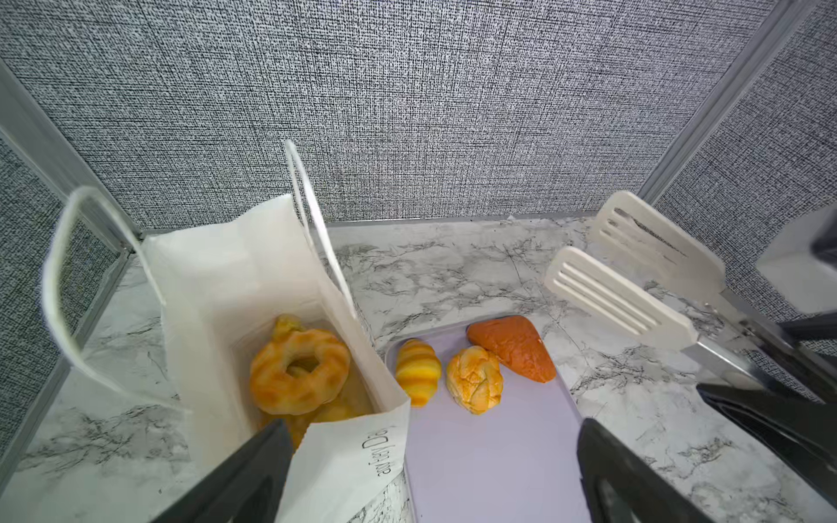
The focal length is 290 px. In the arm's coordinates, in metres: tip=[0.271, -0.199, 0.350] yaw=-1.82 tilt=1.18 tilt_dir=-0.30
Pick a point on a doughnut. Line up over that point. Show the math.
Doughnut: at (286, 393)
Going straight down, the gripper lands at: (391, 510)
Error right in the picture ≈ -0.115 m
Error up in the picture ≈ 0.079 m
Picture right, in the arm's axes = (cos(yaw), sin(yaw)) = (cos(-1.82), sin(-1.82)) = (-0.247, -0.969)
Picture up, in the arm's axes = (-sin(yaw), cos(yaw)) = (0.969, -0.247)
Move = error right × picture right + error up × picture up = -0.115 × (-0.247, -0.969) + 0.079 × (0.969, -0.247) = (0.105, 0.092) m
New position = tip + move = (0.271, -0.199) + (0.105, 0.092) = (0.376, -0.107) m
Length of the move = √(0.105² + 0.092²) = 0.140 m
Already lined up (within 0.02 m)? 0.140 ≥ 0.02, so no
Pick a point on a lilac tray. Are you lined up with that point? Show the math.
Lilac tray: at (492, 465)
Going straight down, the gripper lands at: (391, 510)
Error right in the picture ≈ 0.130 m
Error up in the picture ≈ 0.044 m
Picture right, in the arm's axes = (cos(yaw), sin(yaw)) = (cos(-1.82), sin(-1.82)) = (-0.247, -0.969)
Picture up, in the arm's axes = (-sin(yaw), cos(yaw)) = (0.969, -0.247)
Move = error right × picture right + error up × picture up = 0.130 × (-0.247, -0.969) + 0.044 × (0.969, -0.247) = (0.011, -0.137) m
New position = tip + move = (0.271, -0.199) + (0.011, -0.137) = (0.282, -0.336) m
Length of the move = √(0.011² + (-0.137)²) = 0.137 m
Lined up (within 0.02 m)? 0.137 ≥ 0.02, so no
